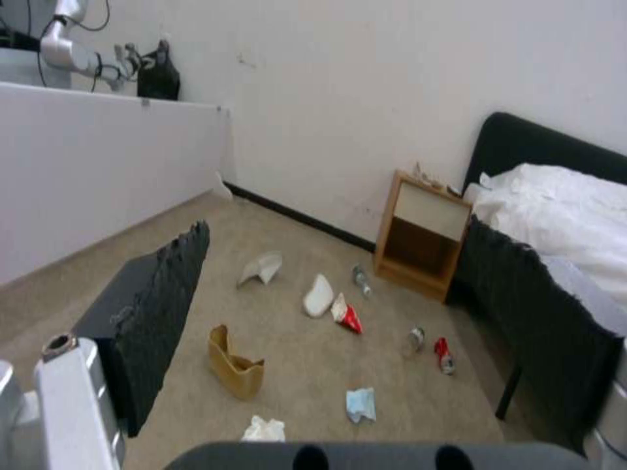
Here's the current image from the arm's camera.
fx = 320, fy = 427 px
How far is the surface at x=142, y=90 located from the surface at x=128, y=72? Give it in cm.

Estimated: 53.7 centimetres.

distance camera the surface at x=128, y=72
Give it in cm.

Estimated at 155.6 centimetres.

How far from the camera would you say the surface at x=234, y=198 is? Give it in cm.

207.4 centimetres or so.

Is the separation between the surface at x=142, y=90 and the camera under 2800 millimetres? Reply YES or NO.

YES

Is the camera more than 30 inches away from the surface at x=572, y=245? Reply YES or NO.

YES

